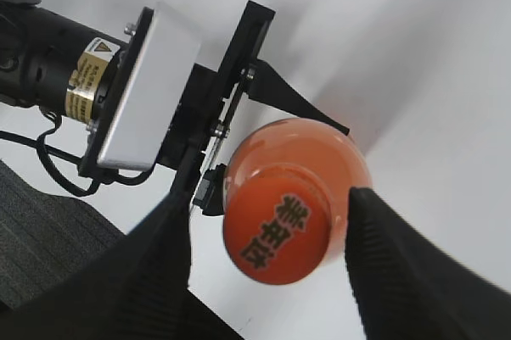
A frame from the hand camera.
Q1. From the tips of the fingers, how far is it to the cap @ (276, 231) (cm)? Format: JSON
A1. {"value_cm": 1.5}

